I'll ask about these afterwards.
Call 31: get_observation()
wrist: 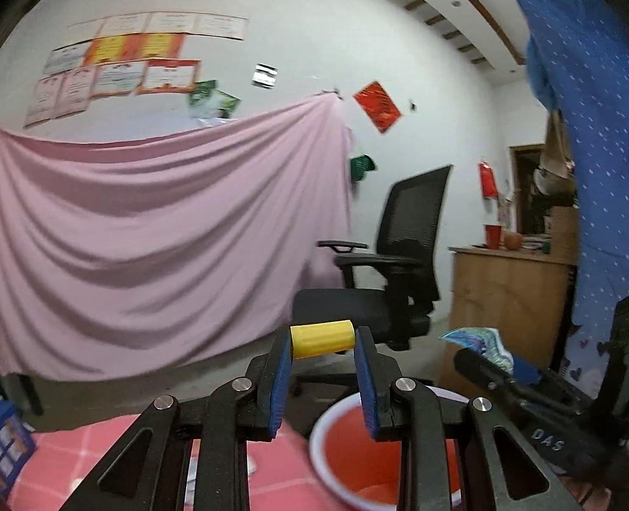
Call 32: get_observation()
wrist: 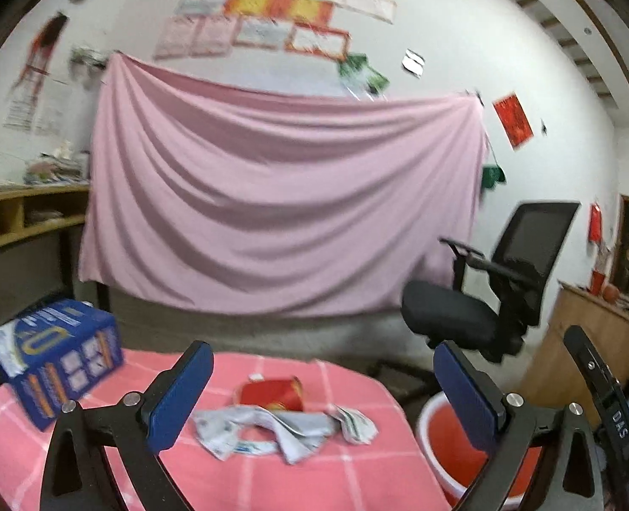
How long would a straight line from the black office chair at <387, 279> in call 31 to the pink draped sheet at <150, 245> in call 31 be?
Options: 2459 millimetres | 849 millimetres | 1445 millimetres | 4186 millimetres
849 millimetres
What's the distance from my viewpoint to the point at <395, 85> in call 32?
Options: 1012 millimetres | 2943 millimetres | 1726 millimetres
1012 millimetres
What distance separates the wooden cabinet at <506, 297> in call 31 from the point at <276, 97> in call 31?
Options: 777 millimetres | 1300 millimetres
1300 millimetres
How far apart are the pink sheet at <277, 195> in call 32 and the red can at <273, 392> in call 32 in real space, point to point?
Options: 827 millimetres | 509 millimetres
827 millimetres
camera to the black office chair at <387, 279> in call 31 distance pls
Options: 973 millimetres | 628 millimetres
628 millimetres
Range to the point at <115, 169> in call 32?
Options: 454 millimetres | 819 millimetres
819 millimetres
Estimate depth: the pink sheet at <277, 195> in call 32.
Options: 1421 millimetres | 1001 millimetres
1001 millimetres
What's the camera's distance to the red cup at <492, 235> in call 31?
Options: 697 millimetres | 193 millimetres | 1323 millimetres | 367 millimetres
697 millimetres
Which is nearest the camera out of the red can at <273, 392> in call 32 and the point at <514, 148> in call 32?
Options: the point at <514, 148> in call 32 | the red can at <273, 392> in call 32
the red can at <273, 392> in call 32
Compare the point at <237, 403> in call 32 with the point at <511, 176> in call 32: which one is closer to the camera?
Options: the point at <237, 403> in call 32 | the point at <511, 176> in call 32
the point at <237, 403> in call 32
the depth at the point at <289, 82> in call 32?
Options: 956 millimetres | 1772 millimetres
956 millimetres
